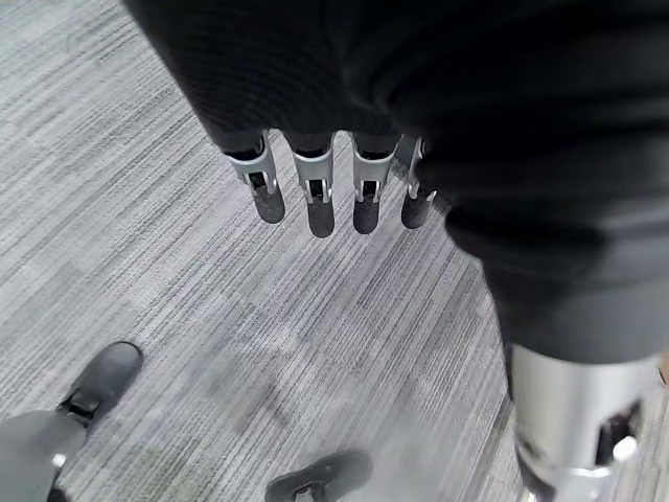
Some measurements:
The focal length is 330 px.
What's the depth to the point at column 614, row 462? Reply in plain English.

Seen from the camera, the point at column 614, row 462 lies at a depth of 8.7 centimetres.

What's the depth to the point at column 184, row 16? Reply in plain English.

Seen from the camera, the point at column 184, row 16 lies at a depth of 6.0 centimetres.

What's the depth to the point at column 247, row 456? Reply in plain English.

Seen from the camera, the point at column 247, row 456 lies at a depth of 52.4 centimetres.

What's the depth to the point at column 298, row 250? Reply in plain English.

Seen from the camera, the point at column 298, row 250 lies at a depth of 58.8 centimetres.

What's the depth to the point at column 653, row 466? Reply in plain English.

Seen from the camera, the point at column 653, row 466 lies at a depth of 70.4 centimetres.

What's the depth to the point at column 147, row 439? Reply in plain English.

Seen from the camera, the point at column 147, row 439 lies at a depth of 48.5 centimetres.

